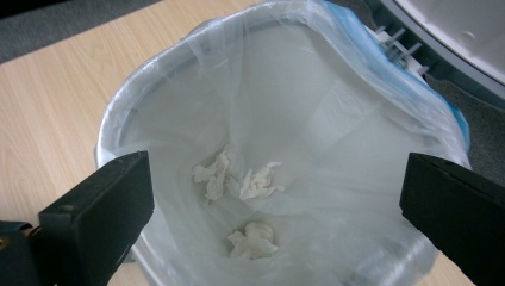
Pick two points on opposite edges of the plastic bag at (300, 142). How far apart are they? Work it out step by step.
Real size ≈ 22.6 cm
Edges: (99, 142), (467, 142)
Apparent size = 467 − 99 = 368 px
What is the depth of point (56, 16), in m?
1.293
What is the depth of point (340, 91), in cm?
23.0
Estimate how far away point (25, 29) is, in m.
1.254
